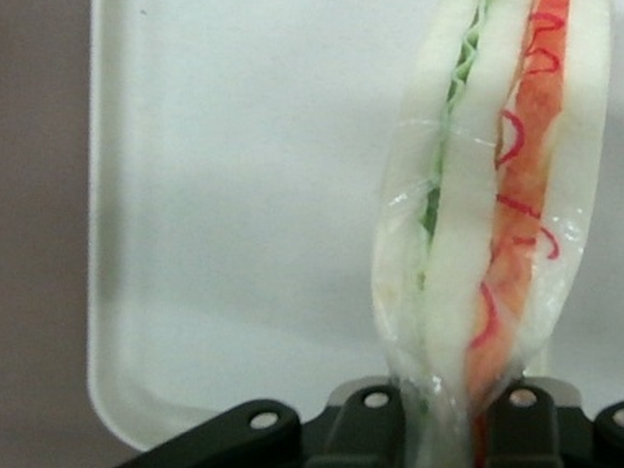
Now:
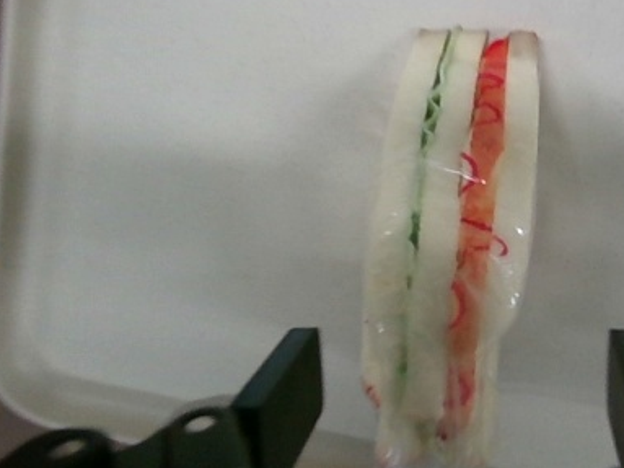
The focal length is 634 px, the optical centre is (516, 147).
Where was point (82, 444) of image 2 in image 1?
on the gripper
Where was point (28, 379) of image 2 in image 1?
[135, 409]
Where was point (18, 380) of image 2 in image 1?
[126, 411]
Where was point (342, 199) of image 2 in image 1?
hidden
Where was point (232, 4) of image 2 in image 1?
[305, 19]
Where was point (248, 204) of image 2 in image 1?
[334, 217]
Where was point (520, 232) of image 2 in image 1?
moved
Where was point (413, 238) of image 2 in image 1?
moved
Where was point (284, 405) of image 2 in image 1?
on the gripper
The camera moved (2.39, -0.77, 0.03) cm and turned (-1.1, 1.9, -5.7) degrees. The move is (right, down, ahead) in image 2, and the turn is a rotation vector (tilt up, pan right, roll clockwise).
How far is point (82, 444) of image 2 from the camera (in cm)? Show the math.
Match in image 1: it moves with the camera, so can't triangulate
Depth: about 10.3 cm
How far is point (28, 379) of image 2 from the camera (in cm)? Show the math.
Match in image 1: (135, 409)
Lens distortion: small
Corrected for the turn = (135, 409) rotated by (1.1, -1.9, 5.7) degrees = (85, 360)
Parallax in x = 85 - 28 = 57 px
Pixels from centre = 85 - 516 = -431 px
Depth = (focal length * move right - pixels from centre * move ahead) / parallax = (634 * 2.39 - (-431) * 0.03) / 57 = (1515.26 - (-12.93)) / 57 = 1528.19 / 57 = 26.8 cm
